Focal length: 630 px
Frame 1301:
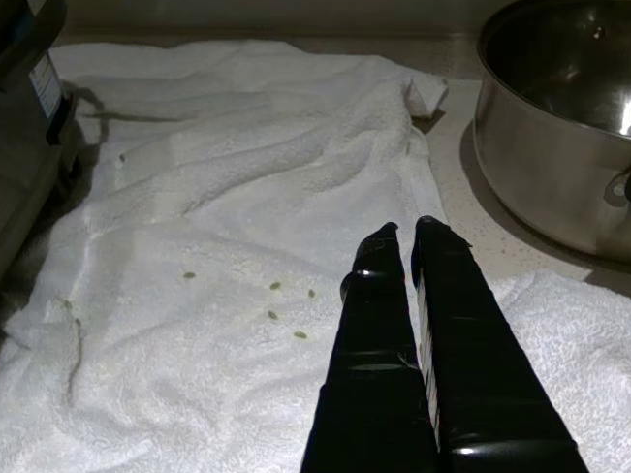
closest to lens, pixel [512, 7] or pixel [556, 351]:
pixel [556, 351]
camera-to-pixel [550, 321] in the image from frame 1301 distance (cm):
29.6
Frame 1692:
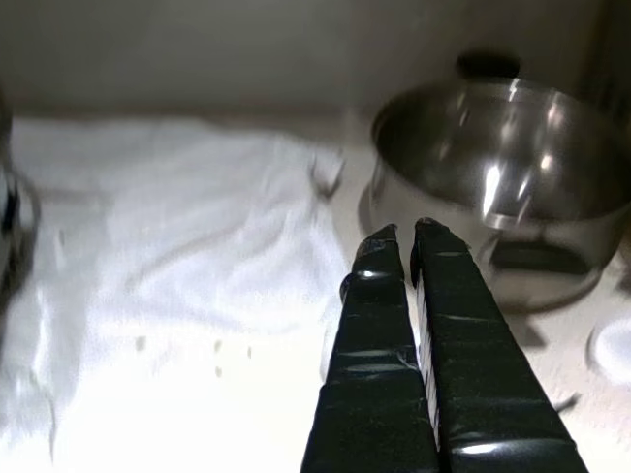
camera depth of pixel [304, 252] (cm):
61.5
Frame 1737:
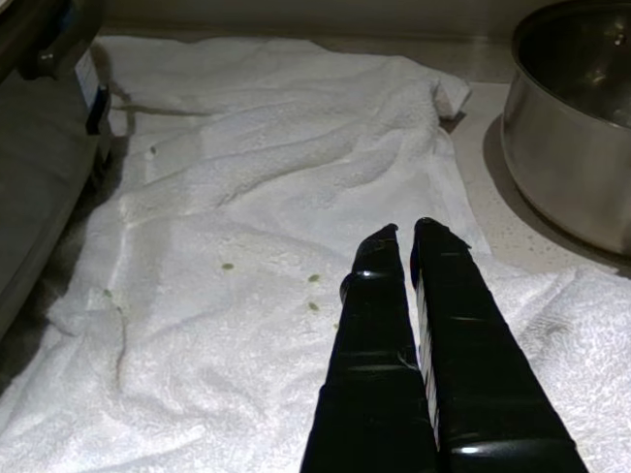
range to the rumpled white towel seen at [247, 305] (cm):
42.0
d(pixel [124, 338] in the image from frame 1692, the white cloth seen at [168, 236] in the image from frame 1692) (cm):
12.2
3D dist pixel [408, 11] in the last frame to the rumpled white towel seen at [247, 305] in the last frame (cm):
40.2
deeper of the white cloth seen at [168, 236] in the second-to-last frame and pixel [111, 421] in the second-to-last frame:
white cloth seen at [168, 236] in the second-to-last frame
